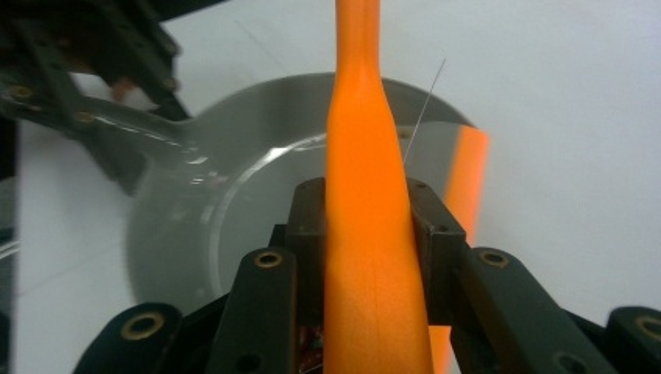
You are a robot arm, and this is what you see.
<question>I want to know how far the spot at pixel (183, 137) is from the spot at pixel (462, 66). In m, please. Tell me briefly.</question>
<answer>About 0.194 m, straight-line.</answer>
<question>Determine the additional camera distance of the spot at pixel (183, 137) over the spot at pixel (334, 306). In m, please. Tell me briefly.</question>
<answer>Around 0.109 m, I think.</answer>
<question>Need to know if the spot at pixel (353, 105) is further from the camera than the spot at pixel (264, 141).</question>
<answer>no</answer>
